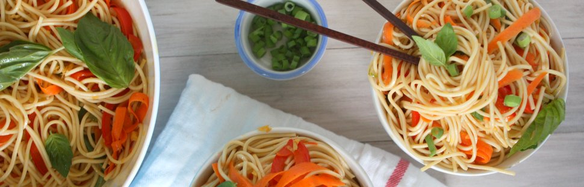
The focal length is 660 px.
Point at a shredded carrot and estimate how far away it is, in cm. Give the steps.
Location: (515, 28)
Edge pixels: (487, 49), (540, 10)
Apparent size = √((540 - 487)² + (49 - 10)²) = 66 px
Physical size ≈ 5.5 cm
Depth = focal length · physical size / apparent size = 660 · 5.5 / 66 = 55.0 cm
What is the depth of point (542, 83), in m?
0.569
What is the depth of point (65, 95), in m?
0.568
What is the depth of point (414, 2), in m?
0.586
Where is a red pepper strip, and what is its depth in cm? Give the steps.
Location: (107, 125)
Edge pixels: (106, 146), (108, 103)
Apparent size = √((108 - 106)² + (146 - 103)²) = 43 px
Physical size ≈ 3.6 cm
Depth = focal length · physical size / apparent size = 660 · 3.6 / 43 = 55.3 cm
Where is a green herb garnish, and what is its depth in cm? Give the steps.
Location: (102, 50)
Edge pixels: (77, 27), (132, 78)
Apparent size = √((132 - 77)² + (78 - 27)²) = 75 px
Physical size ≈ 6.1 cm
Depth = focal length · physical size / apparent size = 660 · 6.1 / 75 = 53.7 cm
